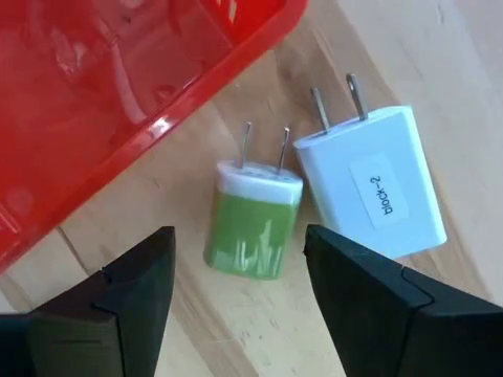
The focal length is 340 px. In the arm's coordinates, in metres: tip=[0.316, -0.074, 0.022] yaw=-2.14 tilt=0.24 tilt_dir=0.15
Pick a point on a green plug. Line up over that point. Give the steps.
Green plug: at (250, 222)
Going straight down, the gripper lands at: (251, 234)
Error right in the image ≈ 0.000 m
Error up in the image ≈ 0.004 m
Image right, in the arm's axes = (cos(yaw), sin(yaw)) = (cos(-2.14), sin(-2.14)) = (-0.539, -0.842)
Image up, in the arm's axes = (-sin(yaw), cos(yaw)) = (0.842, -0.539)
Move = error right · image right + error up · image up = 0.000 · (-0.539, -0.842) + 0.004 · (0.842, -0.539) = (0.003, -0.002) m
New position = tip + move = (0.316, -0.074) + (0.003, -0.002) = (0.319, -0.076) m
Distance to move = √(0.003² + (-0.002)²) = 0.004 m
Lined up to begin with (within 0.02 m)? 0.004 < 0.02, so yes
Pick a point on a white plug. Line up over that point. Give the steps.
White plug: at (374, 183)
Going straight down, the gripper lands at: (251, 234)
Error right in the image ≈ 0.040 m
Error up in the image ≈ 0.019 m
Image right, in the arm's axes = (cos(yaw), sin(yaw)) = (cos(-2.14), sin(-2.14)) = (-0.539, -0.842)
Image up, in the arm's axes = (-sin(yaw), cos(yaw)) = (0.842, -0.539)
Move = error right · image right + error up · image up = 0.040 · (-0.539, -0.842) + 0.019 · (0.842, -0.539) = (-0.006, -0.044) m
New position = tip + move = (0.316, -0.074) + (-0.006, -0.044) = (0.310, -0.118) m
Distance to move = √((-0.006)² + (-0.044)²) = 0.044 m
Lined up to begin with (within 0.02 m)? 0.044 ≥ 0.02, so no
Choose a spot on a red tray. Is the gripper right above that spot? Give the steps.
Red tray: at (39, 136)
Going straight down, the gripper lands at: (251, 234)
Error right in the image ≈ -0.091 m
Error up in the image ≈ 0.033 m
Image right, in the arm's axes = (cos(yaw), sin(yaw)) = (cos(-2.14), sin(-2.14)) = (-0.539, -0.842)
Image up, in the arm's axes = (-sin(yaw), cos(yaw)) = (0.842, -0.539)
Move = error right · image right + error up · image up = -0.091 · (-0.539, -0.842) + 0.033 · (0.842, -0.539) = (0.077, 0.059) m
New position = tip + move = (0.316, -0.074) + (0.077, 0.059) = (0.393, -0.015) m
Distance to move = √(0.077² + 0.059²) = 0.097 m
Lined up (within 0.02 m)? 0.097 ≥ 0.02, so no
